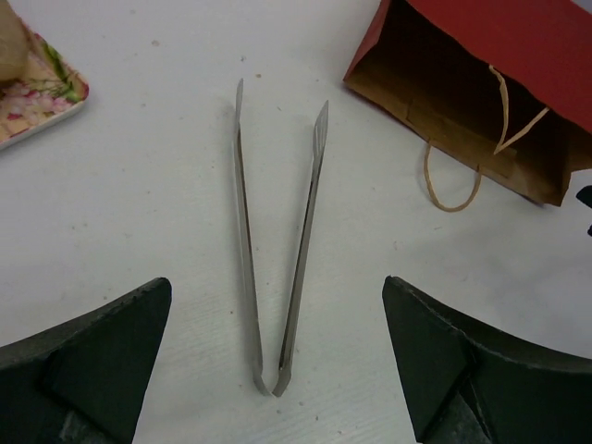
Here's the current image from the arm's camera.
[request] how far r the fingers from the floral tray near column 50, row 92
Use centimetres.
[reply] 28.8 centimetres.
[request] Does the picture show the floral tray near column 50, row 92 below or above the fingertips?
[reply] Above.
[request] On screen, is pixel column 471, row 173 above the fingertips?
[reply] Yes.
